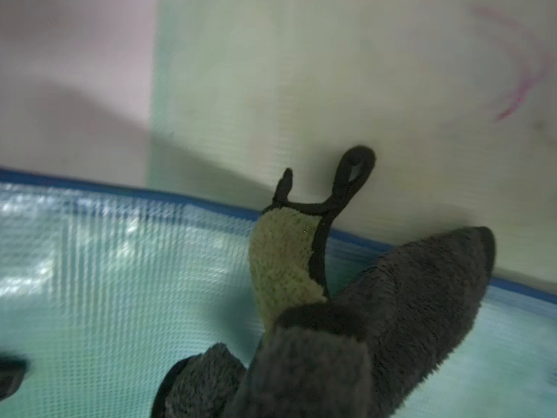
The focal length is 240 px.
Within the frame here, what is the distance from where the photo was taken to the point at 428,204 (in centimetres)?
14.1

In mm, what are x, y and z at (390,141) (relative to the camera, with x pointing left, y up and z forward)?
(-65, 36, 138)

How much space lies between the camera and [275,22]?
0.435ft

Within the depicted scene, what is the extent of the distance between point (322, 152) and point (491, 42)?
10.9 cm

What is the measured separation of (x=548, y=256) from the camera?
0.462 ft

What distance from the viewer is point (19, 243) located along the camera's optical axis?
150 millimetres

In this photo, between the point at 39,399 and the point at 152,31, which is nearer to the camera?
the point at 152,31

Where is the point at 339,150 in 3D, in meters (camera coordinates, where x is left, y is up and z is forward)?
(-0.035, 0.031, 0.140)

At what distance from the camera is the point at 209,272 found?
15.0cm

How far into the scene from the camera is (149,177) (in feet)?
0.473

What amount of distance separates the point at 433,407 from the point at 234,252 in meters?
0.168

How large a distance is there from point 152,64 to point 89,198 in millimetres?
80

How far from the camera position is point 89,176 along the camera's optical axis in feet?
0.477

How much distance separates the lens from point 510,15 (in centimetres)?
12.8

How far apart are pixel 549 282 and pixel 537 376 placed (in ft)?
0.195

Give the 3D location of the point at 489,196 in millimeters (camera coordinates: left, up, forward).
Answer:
(-125, 7, 139)

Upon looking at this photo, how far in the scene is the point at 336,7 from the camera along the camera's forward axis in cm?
13.1

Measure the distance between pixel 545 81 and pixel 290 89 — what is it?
145mm

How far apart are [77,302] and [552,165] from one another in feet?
0.962
